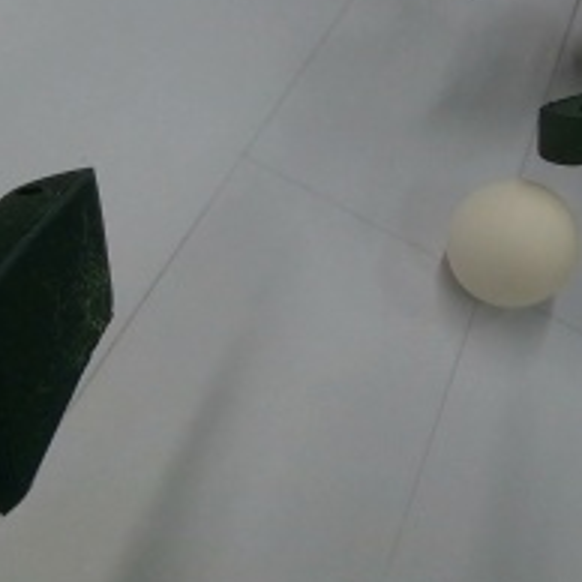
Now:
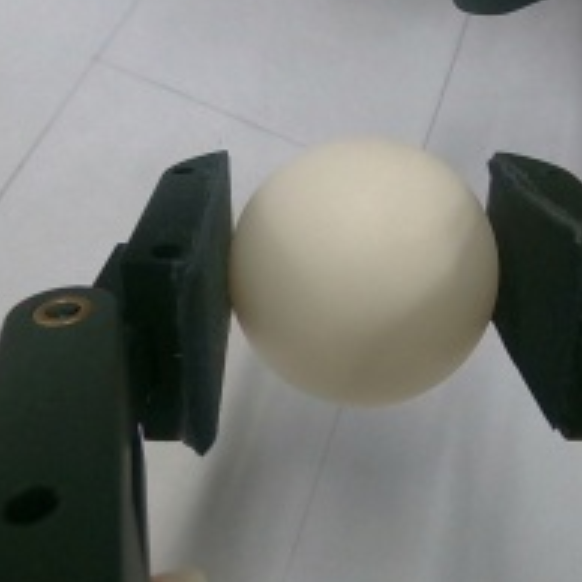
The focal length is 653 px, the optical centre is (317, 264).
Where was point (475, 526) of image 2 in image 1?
[534, 561]
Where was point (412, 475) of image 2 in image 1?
[484, 515]
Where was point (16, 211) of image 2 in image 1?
[184, 273]
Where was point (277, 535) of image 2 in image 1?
[380, 551]
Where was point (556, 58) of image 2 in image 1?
out of view
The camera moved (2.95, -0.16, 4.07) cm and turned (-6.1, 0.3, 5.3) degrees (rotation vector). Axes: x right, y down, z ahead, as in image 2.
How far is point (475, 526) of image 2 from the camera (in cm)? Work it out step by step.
Match in image 1: (534, 561)
Lens distortion: small
Corrected for the turn = (534, 561) rotated by (6.1, -0.3, -5.3) degrees = (544, 460)
Parallax in x = 544 − 475 = 69 px
Pixels from centre = 544 − 317 = 227 px
Depth = (focal length × move right − pixels from centre × move ahead) ÷ parallax = (653 × 2.95 − 227 × 4.07) ÷ 69 = (1926.35 − 923.89) ÷ 69 = 1002.46 ÷ 69 = 14.5 cm
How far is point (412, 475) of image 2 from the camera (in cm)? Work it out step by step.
Match in image 1: (484, 515)
Lens distortion: small
Corrected for the turn = (484, 515) rotated by (6.1, -0.3, -5.3) degrees = (494, 422)
Parallax in x = 494 − 412 = 82 px
Pixels from centre = 494 − 317 = 177 px
Depth = (focal length × move right − pixels from centre × move ahead) ÷ parallax = (653 × 2.95 − 177 × 4.07) ÷ 82 = (1926.35 − 720.39) ÷ 82 = 1205.96 ÷ 82 = 14.7 cm
